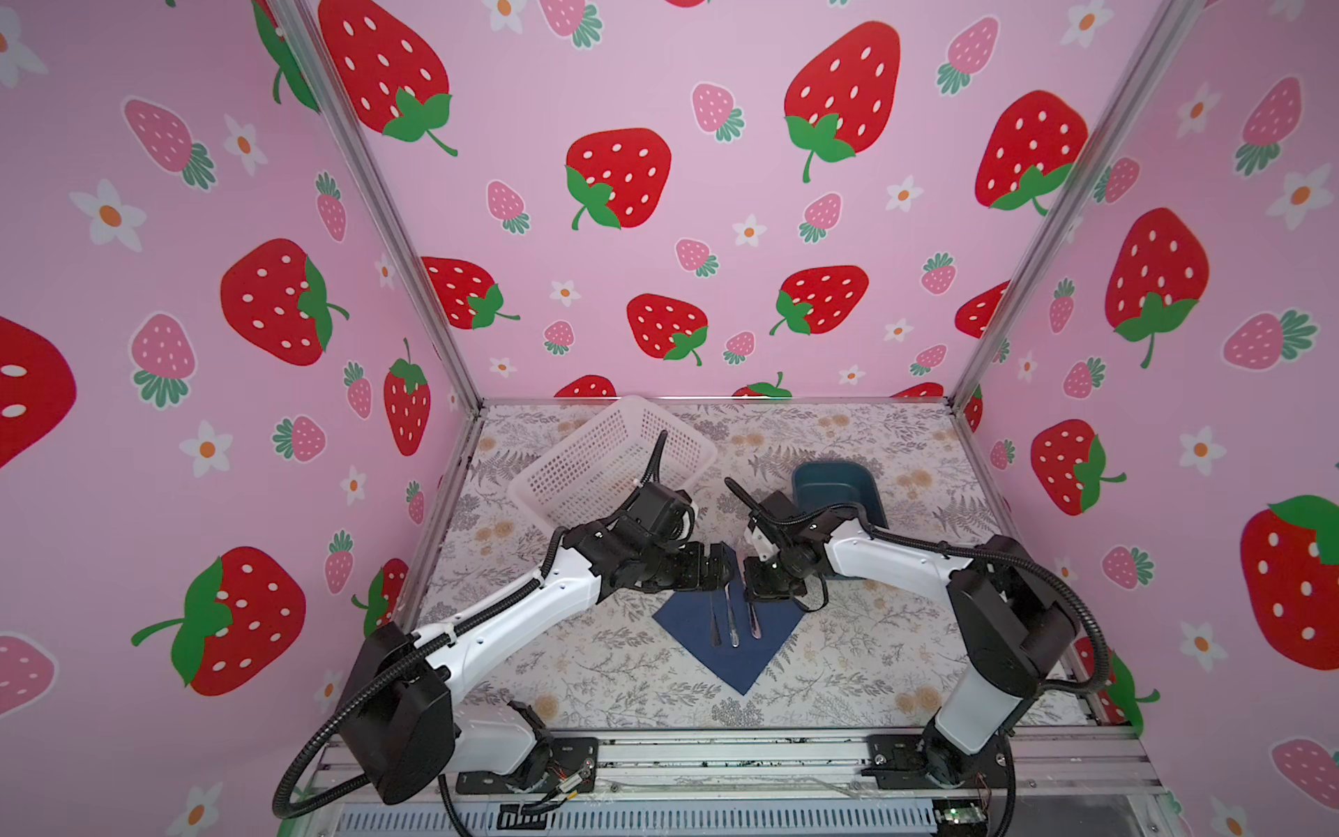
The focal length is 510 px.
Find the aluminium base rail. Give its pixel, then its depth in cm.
(772, 785), 74.2 cm
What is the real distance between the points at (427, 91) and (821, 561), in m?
0.921
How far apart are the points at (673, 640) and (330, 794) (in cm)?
52.7
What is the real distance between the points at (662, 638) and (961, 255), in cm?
92.8
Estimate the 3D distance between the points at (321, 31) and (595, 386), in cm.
75.4
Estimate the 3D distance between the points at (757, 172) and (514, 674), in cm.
94.8
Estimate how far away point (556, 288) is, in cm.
105.1
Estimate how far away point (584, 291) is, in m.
1.060
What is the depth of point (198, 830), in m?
0.569
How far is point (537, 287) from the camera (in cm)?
105.4
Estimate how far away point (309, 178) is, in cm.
75.9
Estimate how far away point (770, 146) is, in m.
0.851
